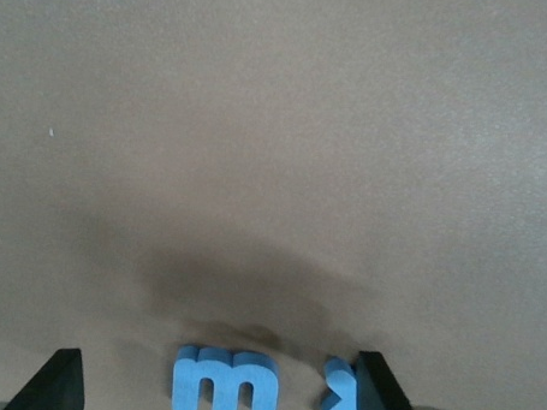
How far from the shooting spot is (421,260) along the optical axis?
6.13 inches

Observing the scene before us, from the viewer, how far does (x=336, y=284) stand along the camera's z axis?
0.516 feet

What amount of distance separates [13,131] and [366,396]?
0.135 metres

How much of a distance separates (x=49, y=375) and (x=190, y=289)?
4.9cm

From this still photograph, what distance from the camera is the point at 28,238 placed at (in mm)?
151

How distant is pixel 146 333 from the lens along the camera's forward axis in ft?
0.527

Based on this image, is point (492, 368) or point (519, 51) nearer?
point (519, 51)

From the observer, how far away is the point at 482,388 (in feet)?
0.554

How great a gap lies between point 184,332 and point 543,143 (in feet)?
0.430

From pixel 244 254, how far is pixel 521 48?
0.104 m

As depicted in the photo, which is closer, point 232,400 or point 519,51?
point 519,51

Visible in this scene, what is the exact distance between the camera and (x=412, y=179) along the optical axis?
149 millimetres

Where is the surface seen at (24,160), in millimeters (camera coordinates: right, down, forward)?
(-79, -14, 144)

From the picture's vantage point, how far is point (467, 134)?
0.145 m

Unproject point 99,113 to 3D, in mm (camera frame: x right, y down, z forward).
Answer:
(-54, -28, 141)

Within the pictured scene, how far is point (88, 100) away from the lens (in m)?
0.140

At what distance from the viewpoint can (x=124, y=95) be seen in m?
0.140

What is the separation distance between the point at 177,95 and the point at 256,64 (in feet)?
0.085

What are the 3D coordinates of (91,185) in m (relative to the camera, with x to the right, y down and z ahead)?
(-0.058, -0.006, 0.147)

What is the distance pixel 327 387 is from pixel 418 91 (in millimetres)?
105

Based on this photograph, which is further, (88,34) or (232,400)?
(232,400)
